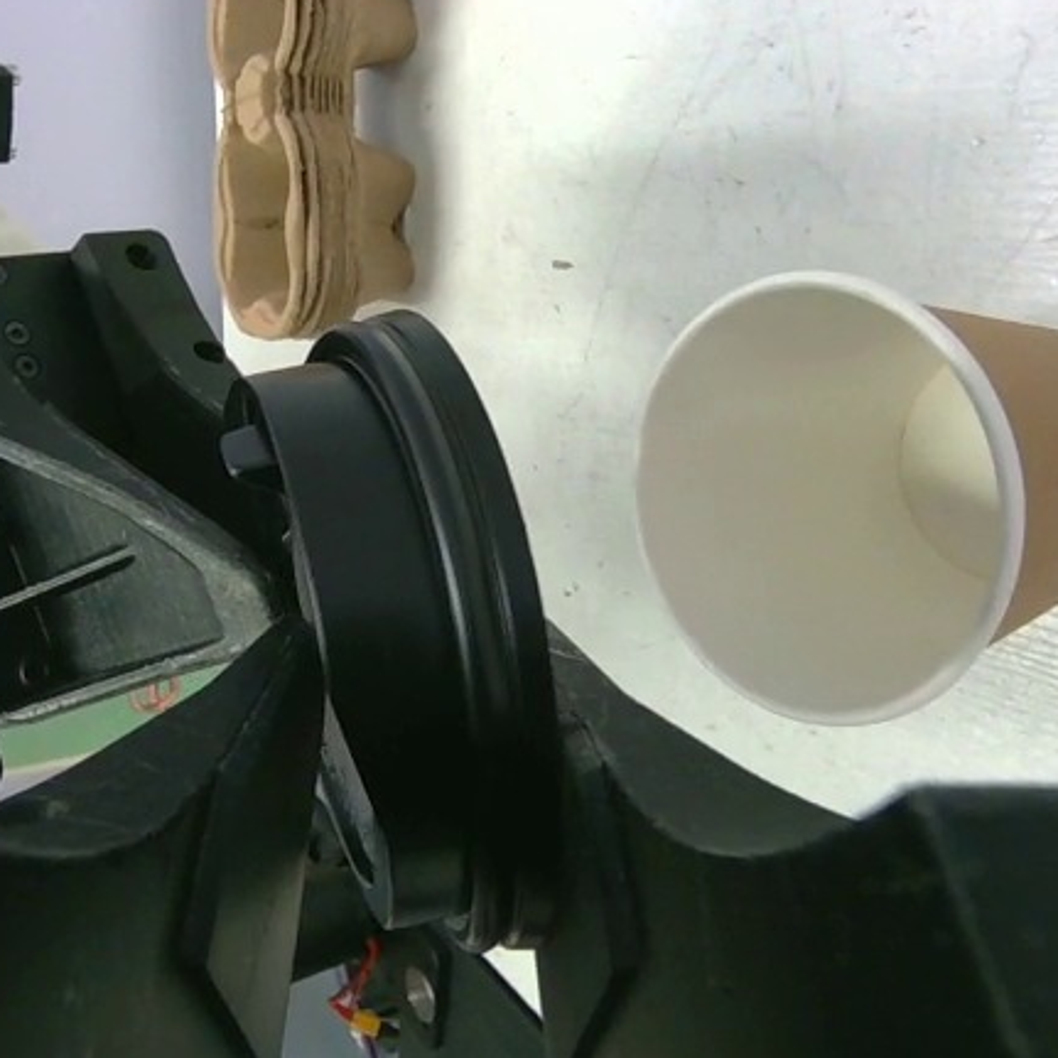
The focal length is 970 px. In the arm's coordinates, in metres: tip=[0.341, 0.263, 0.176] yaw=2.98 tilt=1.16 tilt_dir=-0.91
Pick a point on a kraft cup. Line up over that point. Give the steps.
Kraft cup: at (884, 479)
Where the gripper would land: (1022, 525)
Gap right in the picture: about -0.030 m
Gap up in the picture: about 0.008 m
Picture right, in the arm's axes = (cos(yaw), sin(yaw)) = (cos(2.98), sin(2.98)) = (-0.987, 0.161)
Picture up, in the arm's axes = (-sin(yaw), cos(yaw)) = (-0.161, -0.987)
Move = gap right * picture right + gap up * picture up = -0.030 * (-0.987, 0.161) + 0.008 * (-0.161, -0.987) = (0.028, -0.013) m
New position = tip + move = (0.341, 0.263) + (0.028, -0.013) = (0.369, 0.250) m
Distance to move = sqrt(0.028^2 + (-0.013)^2) = 0.031 m
Lined up before the move (within 0.02 m)? 0.031 >= 0.02, so no
